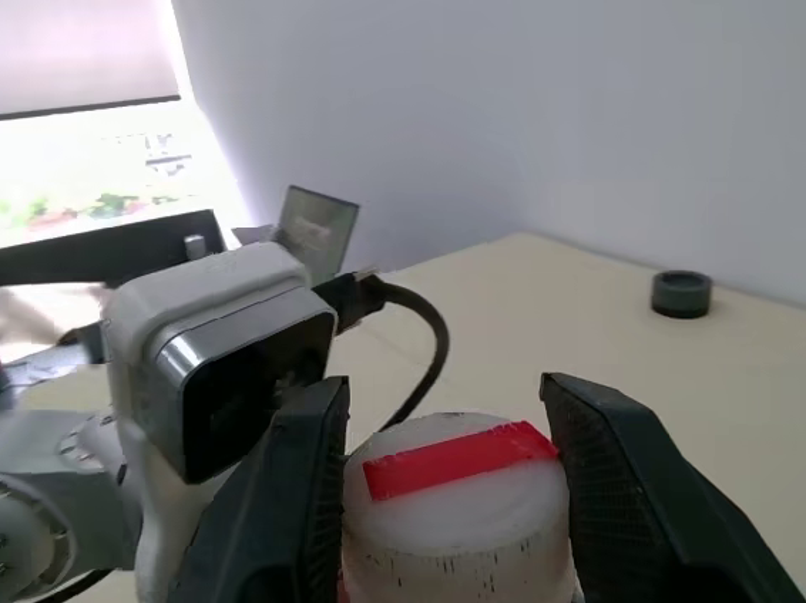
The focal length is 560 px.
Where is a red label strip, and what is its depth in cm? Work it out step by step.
Location: (432, 465)
Edges: (366, 481), (546, 437)
Size in the image = sqrt((546 - 366)^2 + (481 - 437)^2) = 185 px
Real size ≈ 3.1 cm
Distance = focal length * real size / size in the image = 560 * 3.1 / 185 = 9.4 cm
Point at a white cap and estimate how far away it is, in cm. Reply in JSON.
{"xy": [457, 568], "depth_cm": 8.0}
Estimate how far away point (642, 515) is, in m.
0.064
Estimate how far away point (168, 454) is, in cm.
12.0
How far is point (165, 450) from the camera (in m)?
0.120
